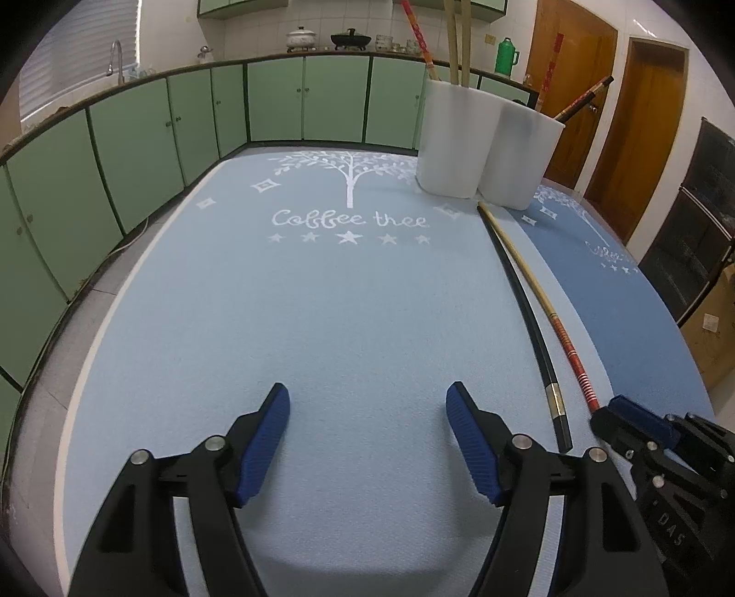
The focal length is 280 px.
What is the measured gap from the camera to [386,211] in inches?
9.30

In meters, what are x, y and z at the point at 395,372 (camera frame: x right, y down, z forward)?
(0.014, 0.030, 0.138)

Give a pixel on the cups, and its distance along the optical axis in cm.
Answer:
(455, 138), 22.2 cm

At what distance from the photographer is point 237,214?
0.722 ft

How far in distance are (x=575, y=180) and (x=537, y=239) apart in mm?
2979

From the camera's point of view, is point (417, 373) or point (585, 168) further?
point (585, 168)

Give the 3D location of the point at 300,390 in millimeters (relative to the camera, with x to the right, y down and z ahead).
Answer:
(-32, 37, 126)

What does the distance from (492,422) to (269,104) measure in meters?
2.32

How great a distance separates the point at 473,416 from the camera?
0.295ft

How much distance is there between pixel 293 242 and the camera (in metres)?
0.20

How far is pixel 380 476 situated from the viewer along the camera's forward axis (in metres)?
0.10

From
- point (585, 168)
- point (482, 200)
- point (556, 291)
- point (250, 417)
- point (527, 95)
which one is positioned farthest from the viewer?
point (585, 168)

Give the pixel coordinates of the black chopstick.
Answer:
(528, 312)

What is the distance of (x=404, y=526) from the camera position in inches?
3.53

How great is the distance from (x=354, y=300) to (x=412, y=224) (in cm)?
10.1

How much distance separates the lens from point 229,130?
4.966ft

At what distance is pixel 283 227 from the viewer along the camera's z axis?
0.21 m

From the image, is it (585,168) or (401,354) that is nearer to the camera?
(401,354)

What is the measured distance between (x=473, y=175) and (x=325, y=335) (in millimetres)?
232
